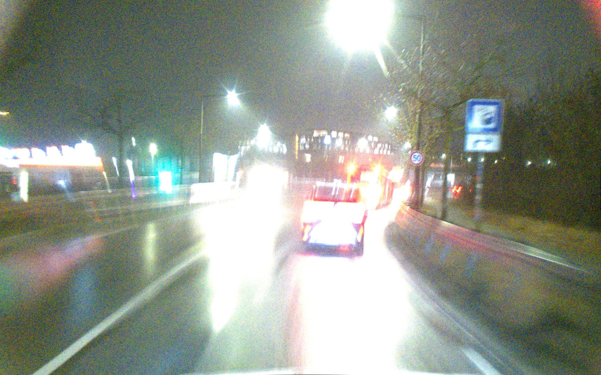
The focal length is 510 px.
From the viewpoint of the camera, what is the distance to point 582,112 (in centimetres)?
1758

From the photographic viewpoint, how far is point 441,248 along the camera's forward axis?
1262 centimetres

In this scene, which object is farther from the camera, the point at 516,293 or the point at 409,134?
the point at 409,134

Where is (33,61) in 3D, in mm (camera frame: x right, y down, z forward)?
(-7386, -3192, 13735)

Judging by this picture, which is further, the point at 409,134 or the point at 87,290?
the point at 409,134

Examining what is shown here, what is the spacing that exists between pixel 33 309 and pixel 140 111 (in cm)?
2025

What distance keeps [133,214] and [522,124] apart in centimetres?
1761

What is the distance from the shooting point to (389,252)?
12429mm

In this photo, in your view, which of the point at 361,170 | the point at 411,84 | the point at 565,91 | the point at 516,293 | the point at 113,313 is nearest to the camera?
the point at 113,313

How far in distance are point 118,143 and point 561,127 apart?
2024cm

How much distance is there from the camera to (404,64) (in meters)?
13.8

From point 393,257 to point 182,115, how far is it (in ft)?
97.3

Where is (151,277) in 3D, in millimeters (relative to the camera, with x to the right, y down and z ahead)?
(-2509, 1446, 8269)

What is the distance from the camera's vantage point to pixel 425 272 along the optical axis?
29.1 feet

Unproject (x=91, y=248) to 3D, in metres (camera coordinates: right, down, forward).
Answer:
(-4.99, 1.42, 11.78)

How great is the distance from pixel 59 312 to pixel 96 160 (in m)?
43.8

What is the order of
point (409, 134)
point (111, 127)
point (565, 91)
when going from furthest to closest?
point (111, 127)
point (409, 134)
point (565, 91)

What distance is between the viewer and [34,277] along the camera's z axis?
7.90m

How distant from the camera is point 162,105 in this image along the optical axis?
1027 inches

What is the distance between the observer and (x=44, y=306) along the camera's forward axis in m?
6.35

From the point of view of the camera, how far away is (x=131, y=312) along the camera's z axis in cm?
614

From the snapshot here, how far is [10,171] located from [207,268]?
36026 mm
